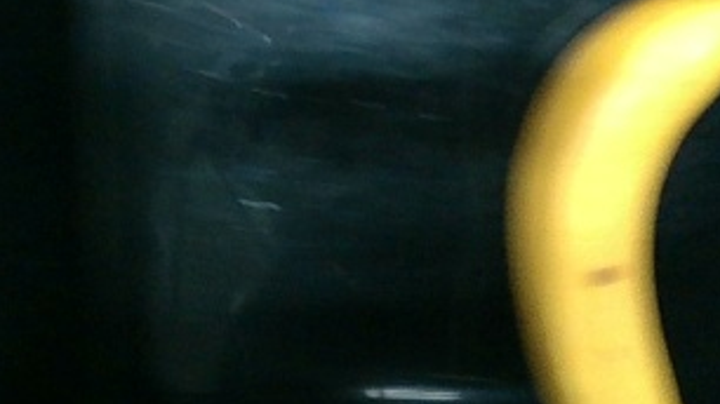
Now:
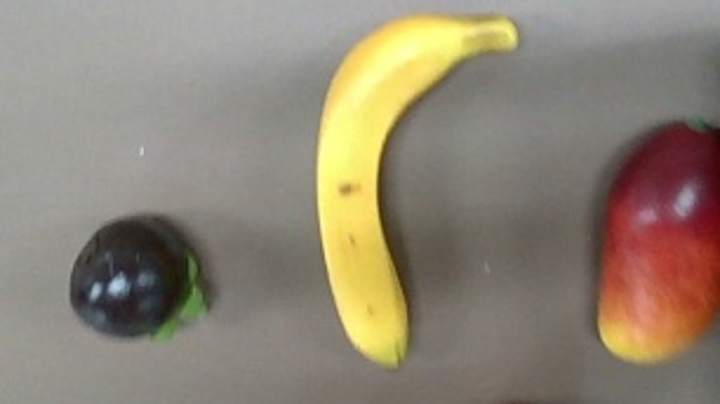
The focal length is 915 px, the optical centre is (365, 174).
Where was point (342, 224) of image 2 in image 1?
out of view
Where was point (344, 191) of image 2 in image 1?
out of view
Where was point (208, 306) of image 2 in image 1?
out of view
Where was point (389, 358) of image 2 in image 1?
out of view
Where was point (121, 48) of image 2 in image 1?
out of view
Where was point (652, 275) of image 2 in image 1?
out of view
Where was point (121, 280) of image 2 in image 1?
out of view
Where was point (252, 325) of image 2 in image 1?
out of view
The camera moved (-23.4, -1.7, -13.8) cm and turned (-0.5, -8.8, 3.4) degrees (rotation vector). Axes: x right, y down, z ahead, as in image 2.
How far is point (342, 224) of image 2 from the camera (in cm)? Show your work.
Match in image 1: out of view, so can't triangulate
Estimated depth ≈ 44.6 cm
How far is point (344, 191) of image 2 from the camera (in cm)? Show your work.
Match in image 1: out of view, so can't triangulate
Estimated depth ≈ 44.1 cm
